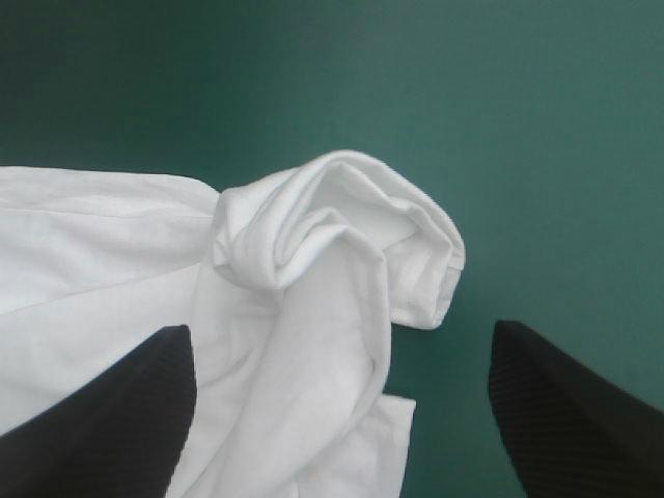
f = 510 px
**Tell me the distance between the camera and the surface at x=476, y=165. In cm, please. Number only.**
23.1

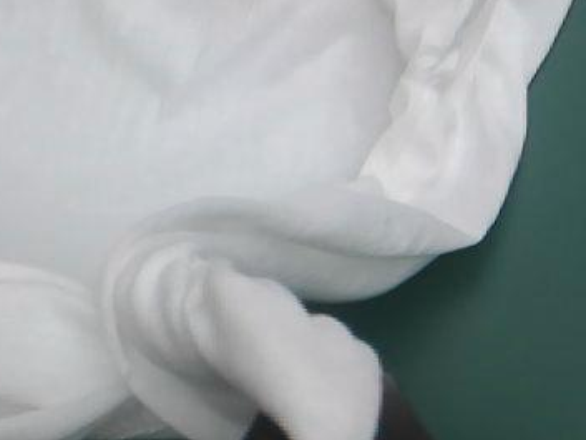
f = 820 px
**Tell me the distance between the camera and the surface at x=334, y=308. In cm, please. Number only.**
36.1

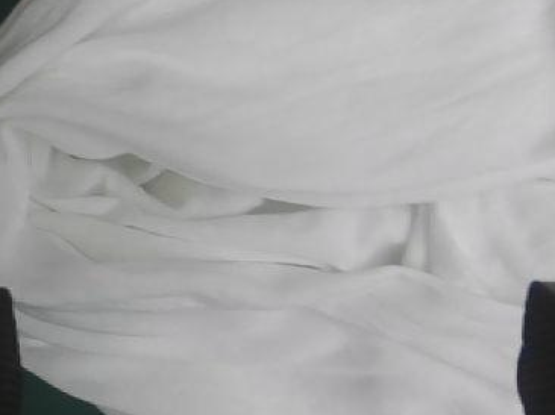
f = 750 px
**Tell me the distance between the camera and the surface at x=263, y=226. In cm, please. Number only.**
22.5

